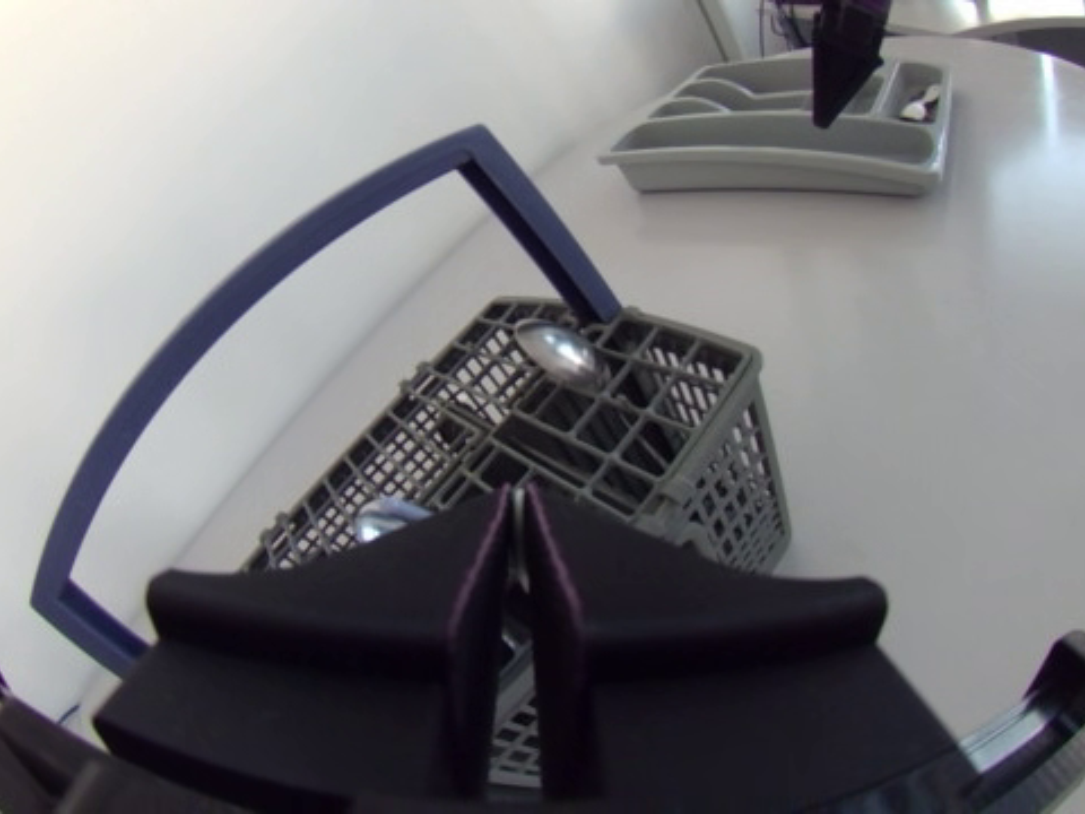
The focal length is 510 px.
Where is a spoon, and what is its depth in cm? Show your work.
Pixel: (554, 347)
Edges: (529, 319), (595, 385)
Apparent span = √((595 - 529)² + (385 - 319)²) = 93 px
Actual span ≈ 3.0 cm
Depth = focal length · actual span / apparent span = 510 · 3.0 / 93 = 16.5 cm
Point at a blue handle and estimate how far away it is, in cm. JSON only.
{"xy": [471, 154], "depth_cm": 14.7}
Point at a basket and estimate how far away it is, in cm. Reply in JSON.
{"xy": [690, 473], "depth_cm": 12.8}
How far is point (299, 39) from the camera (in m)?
0.531
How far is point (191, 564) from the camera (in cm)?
49.0
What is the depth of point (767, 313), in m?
0.311
